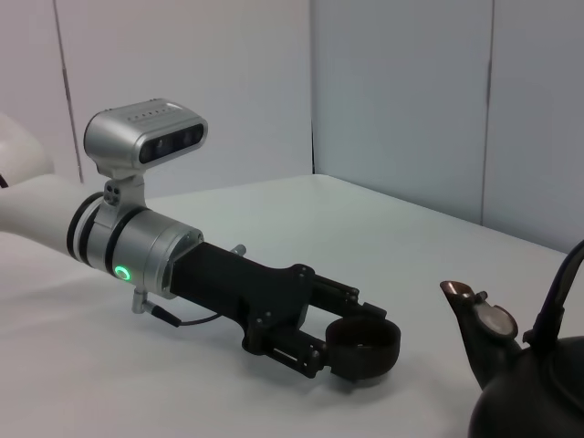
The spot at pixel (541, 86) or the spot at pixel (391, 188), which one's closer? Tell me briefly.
The spot at pixel (541, 86).
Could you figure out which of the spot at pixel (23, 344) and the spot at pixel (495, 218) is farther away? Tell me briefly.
I think the spot at pixel (495, 218).
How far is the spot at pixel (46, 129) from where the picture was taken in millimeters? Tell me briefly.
It's roughly 767 millimeters from the lens.
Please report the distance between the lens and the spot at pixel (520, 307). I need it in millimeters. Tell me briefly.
I'd estimate 479 millimeters.
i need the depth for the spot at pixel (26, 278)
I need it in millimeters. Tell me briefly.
573 millimeters from the camera.
